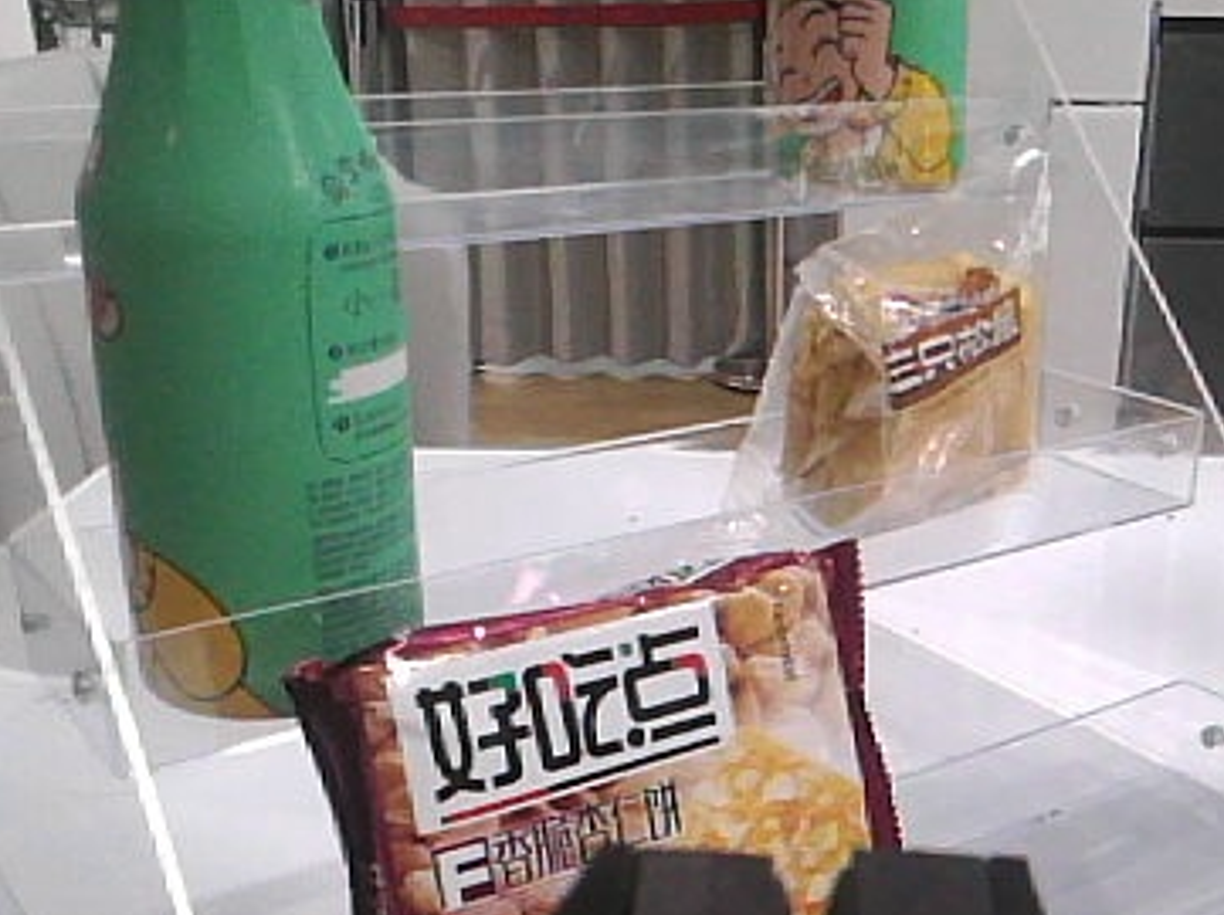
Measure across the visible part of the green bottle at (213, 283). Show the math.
Physical size ≈ 6.5 cm
Endpoints: (86, 296), (400, 266)
Size in the image = √((400 - 86)² + (296 - 266)²) = 315 px
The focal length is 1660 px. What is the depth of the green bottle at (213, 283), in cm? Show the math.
Distance from the camera = focal length · physical size / size in the image = 1660 · 6.5 / 315 = 34.3 cm
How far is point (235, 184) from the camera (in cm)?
33.8
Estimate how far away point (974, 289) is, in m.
0.47
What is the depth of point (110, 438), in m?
0.37
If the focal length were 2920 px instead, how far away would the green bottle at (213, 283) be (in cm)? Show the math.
Distance from the camera = focal length · physical size / size in the image = 2920 · 6.5 / 315 = 60.3 cm
